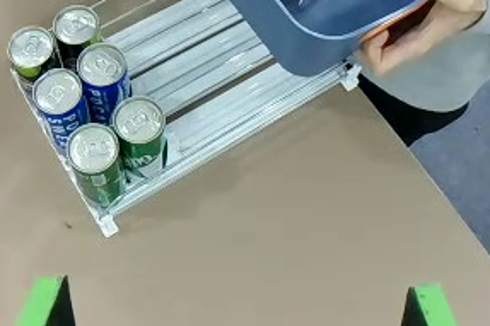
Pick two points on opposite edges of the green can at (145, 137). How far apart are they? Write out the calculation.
Actual size ≈ 4.4 cm
Edges: (120, 139), (165, 136)
Size in pixels = √((165 - 120)² + (139 - 136)²) = 45 px
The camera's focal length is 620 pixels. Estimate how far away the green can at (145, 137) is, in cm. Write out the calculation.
Distance from the camera = focal length · actual size / size in pixels = 620 · 4.4 / 45 = 60.6 cm
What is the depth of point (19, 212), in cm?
69.9
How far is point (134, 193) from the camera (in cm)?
71.1
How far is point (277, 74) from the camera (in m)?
0.794
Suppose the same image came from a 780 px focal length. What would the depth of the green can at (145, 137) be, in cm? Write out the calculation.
Distance from the camera = focal length · actual size / size in pixels = 780 · 4.4 / 45 = 76.3 cm
